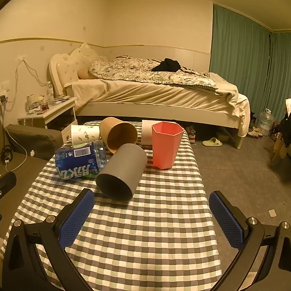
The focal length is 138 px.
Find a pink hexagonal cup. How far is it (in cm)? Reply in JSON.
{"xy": [167, 145], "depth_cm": 28.1}
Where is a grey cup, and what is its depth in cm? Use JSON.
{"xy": [122, 172], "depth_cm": 21.4}
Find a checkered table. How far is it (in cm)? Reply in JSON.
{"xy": [152, 224], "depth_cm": 20.6}
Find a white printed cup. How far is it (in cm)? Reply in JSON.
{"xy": [84, 134], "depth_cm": 33.4}
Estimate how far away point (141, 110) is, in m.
1.22
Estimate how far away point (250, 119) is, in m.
2.45
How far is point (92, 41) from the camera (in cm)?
161.0
